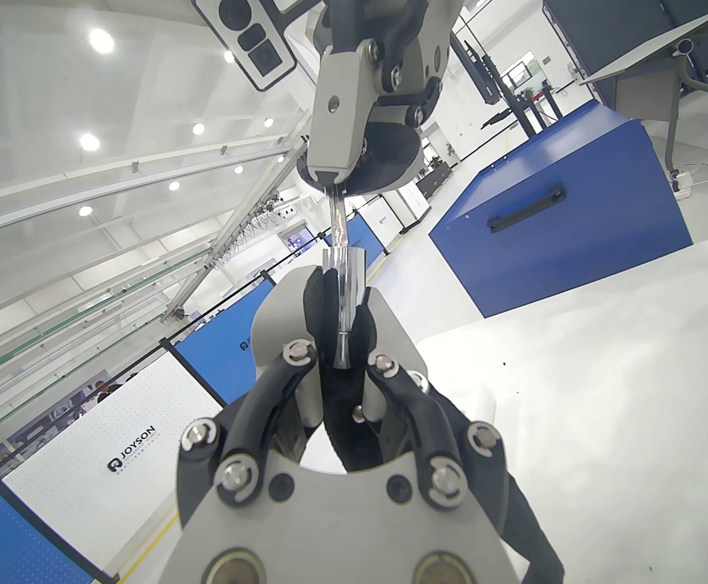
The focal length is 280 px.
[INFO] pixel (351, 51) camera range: 103 millimetres
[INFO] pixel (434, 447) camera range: 66 millimetres
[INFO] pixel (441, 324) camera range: 2053 millimetres
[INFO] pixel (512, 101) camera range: 2244 millimetres
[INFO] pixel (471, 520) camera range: 54 millimetres
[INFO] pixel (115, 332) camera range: 5140 millimetres
